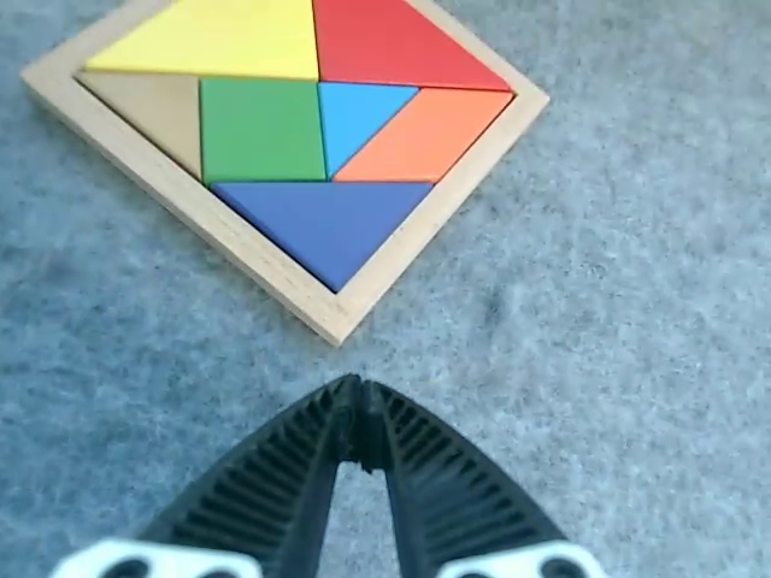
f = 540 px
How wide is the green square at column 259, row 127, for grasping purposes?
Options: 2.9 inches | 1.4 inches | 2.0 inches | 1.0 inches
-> 1.4 inches
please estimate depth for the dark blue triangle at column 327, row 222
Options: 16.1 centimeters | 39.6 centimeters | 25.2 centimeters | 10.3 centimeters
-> 16.1 centimeters
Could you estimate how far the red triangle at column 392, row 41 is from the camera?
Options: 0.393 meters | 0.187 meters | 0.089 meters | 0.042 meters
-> 0.187 meters
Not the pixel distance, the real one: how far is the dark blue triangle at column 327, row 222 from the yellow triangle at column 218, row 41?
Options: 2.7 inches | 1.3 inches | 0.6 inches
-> 2.7 inches
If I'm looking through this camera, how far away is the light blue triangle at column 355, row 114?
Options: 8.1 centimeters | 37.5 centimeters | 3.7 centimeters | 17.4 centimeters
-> 17.4 centimeters
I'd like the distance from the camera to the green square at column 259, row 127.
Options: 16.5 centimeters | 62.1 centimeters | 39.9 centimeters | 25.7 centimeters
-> 16.5 centimeters
